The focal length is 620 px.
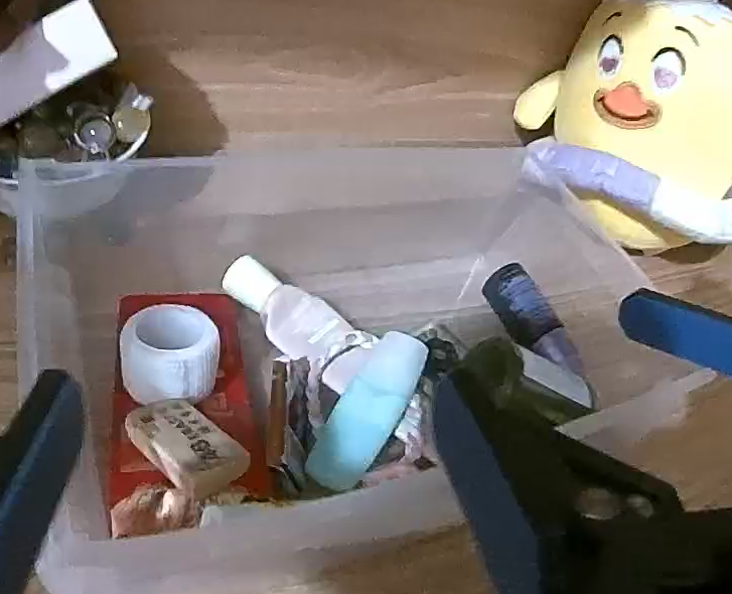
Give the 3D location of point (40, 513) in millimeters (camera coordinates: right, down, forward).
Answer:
(-47, 35, 80)

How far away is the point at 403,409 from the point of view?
25.0cm

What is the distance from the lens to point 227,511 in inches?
7.11

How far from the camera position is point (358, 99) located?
1.329 ft

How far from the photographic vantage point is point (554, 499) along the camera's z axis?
8.2cm

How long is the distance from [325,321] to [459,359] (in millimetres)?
65

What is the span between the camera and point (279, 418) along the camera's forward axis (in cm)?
23.9

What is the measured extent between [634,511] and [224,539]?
10.1cm

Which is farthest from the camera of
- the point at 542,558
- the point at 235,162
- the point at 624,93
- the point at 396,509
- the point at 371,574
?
the point at 624,93

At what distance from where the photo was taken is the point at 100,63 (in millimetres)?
250

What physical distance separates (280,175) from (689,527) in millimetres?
226

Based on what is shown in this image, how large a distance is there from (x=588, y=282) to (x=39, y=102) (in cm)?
28.5

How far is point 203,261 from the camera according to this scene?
0.938 feet

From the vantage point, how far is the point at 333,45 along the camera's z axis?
36.9cm

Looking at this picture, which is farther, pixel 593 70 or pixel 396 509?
pixel 593 70

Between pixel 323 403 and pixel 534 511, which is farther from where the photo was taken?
pixel 323 403

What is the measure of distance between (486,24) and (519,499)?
38.8cm

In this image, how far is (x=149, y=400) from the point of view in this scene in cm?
21.8

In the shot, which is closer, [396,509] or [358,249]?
[396,509]

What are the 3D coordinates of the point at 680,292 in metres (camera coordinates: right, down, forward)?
(0.227, 0.003, 0.405)

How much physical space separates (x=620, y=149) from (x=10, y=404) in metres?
0.360

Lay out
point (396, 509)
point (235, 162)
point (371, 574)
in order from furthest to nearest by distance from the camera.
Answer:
1. point (235, 162)
2. point (371, 574)
3. point (396, 509)

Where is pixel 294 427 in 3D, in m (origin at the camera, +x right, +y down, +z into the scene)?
(-0.027, 0.052, 0.240)
